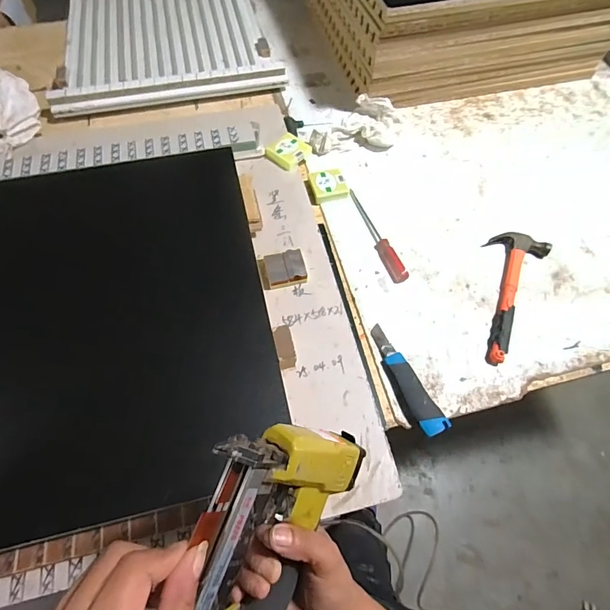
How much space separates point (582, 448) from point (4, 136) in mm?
1830

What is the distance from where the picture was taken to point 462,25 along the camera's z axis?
2.354ft

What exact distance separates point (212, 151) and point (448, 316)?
1.700 ft

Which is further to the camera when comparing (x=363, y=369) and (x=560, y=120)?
(x=560, y=120)

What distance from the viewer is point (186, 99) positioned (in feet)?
2.80

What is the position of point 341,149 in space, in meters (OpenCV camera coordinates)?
(0.075, -0.321, 0.795)

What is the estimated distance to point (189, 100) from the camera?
85.6cm

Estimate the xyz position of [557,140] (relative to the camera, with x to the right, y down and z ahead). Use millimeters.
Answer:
(529, -344, 807)

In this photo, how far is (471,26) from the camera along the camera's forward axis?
2.380 ft

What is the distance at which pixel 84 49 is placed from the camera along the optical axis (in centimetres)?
93.4

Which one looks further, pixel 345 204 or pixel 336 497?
pixel 345 204

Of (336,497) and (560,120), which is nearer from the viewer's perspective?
(336,497)

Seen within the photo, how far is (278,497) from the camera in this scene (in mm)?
287

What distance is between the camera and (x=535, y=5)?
723mm

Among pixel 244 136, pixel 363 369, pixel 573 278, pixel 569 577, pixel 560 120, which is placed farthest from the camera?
pixel 569 577

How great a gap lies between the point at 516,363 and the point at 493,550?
2.978 ft

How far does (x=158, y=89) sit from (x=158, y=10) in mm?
367

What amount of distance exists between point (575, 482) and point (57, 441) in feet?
4.93

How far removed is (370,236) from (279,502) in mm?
507

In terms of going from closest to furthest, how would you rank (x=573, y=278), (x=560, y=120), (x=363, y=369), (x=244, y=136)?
(x=363, y=369) < (x=573, y=278) < (x=244, y=136) < (x=560, y=120)

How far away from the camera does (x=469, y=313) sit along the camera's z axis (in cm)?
62.2

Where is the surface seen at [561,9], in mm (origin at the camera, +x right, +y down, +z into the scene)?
(496, -570, 744)

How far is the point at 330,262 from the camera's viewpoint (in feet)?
2.15
